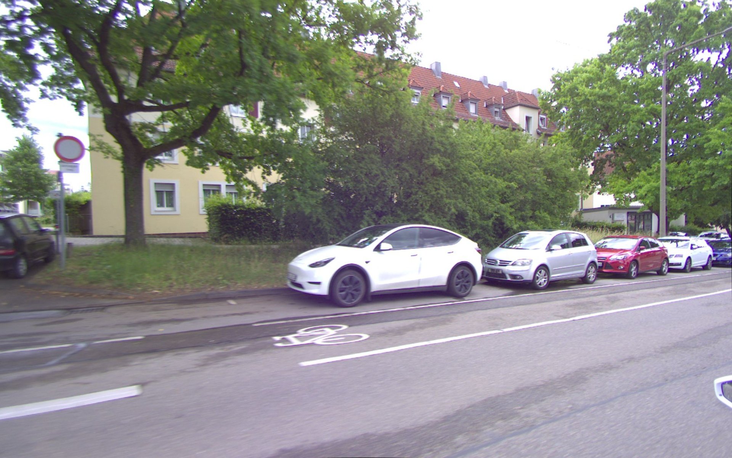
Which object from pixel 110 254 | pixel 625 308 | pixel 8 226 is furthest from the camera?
pixel 110 254

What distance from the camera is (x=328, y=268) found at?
7.06m

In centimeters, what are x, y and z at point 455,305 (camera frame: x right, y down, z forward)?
(175, 143, 753)

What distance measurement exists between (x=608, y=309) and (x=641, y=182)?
70.0 feet

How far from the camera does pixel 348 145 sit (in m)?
12.1

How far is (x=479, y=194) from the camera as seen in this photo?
12.3 meters

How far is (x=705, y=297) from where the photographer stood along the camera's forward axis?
8.94m

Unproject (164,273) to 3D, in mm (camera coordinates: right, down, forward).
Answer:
(-4707, 929, 8651)

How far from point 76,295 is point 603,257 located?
15.0m

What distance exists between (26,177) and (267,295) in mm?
36309

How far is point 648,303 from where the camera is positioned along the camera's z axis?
815 centimetres

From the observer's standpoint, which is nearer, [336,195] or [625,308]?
[625,308]

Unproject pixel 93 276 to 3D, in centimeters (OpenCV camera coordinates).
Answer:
(-580, 91, 792)

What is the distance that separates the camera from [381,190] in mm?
11908

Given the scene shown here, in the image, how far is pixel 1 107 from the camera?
15.3m

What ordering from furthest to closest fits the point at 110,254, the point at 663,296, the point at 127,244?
1. the point at 127,244
2. the point at 110,254
3. the point at 663,296

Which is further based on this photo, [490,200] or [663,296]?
[490,200]

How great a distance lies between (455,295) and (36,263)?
36.4ft

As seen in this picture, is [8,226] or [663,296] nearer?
[8,226]

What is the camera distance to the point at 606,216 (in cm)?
4100

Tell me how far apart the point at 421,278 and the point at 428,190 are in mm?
4566

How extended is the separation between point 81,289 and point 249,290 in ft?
10.6

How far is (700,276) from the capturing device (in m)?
13.2
